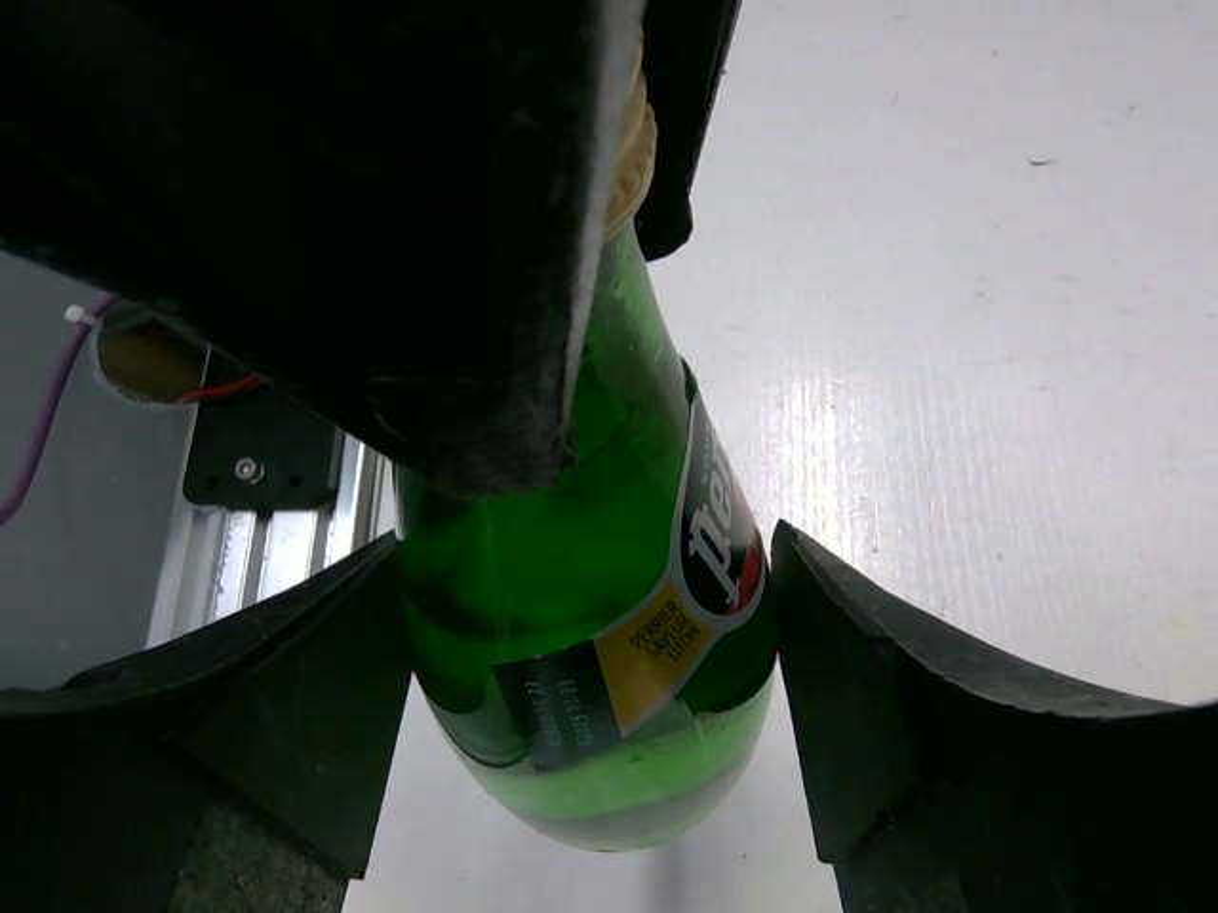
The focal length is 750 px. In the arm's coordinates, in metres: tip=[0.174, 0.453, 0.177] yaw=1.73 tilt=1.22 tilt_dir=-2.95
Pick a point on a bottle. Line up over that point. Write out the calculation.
Bottle: at (594, 632)
Where the gripper would land: (597, 545)
Error right in the image ≈ 0.007 m
Error up in the image ≈ -0.022 m
Image right, in the arm's axes = (cos(yaw), sin(yaw)) = (cos(1.73), sin(1.73)) = (-0.159, 0.987)
Image up, in the arm's axes = (-sin(yaw), cos(yaw)) = (-0.987, -0.159)
Move = error right × image right + error up × image up = 0.007 × (-0.159, 0.987) + (-0.022) × (-0.987, -0.159) = (0.021, 0.010) m
Target = tip + move = (0.174, 0.453) + (0.021, 0.010) = (0.195, 0.463) m
Distance to move = √(0.021² + 0.010²) = 0.023 m
Lined up to begin with (within 0.02 m)? 0.023 ≥ 0.02, so no
